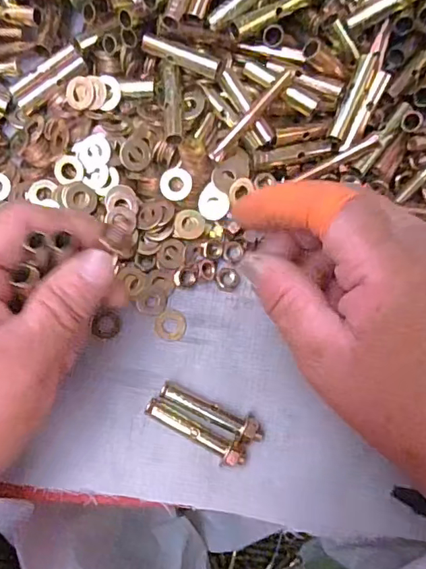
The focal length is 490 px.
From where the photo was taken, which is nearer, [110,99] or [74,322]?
[74,322]

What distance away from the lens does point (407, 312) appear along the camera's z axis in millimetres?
176

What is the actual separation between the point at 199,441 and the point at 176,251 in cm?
10.2

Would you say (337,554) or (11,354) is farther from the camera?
(337,554)

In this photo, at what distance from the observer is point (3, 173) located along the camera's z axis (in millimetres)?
271

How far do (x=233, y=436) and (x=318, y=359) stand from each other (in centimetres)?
7.8

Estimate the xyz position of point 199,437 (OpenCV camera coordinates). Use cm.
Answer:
(-0.7, 7.8, 24.6)

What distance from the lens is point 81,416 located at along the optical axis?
9.69 inches

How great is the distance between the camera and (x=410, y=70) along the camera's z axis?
281 millimetres

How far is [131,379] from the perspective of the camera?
257 mm

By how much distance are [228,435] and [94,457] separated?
0.070 meters

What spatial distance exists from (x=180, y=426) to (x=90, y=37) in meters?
0.214

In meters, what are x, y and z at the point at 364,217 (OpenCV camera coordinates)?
(0.054, -0.024, 0.185)

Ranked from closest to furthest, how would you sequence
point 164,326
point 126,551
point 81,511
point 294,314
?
point 294,314, point 164,326, point 81,511, point 126,551

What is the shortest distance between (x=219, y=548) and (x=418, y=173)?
1.497 ft

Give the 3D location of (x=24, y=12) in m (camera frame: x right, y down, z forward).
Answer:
(-0.106, -0.152, 0.283)

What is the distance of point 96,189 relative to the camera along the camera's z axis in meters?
0.268

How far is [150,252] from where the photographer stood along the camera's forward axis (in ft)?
0.883

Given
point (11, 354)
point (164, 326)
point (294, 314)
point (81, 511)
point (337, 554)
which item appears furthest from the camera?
point (337, 554)

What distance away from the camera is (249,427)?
0.249 metres

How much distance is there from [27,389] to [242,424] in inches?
4.56

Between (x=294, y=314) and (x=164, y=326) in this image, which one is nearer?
(x=294, y=314)

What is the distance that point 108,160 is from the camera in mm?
269
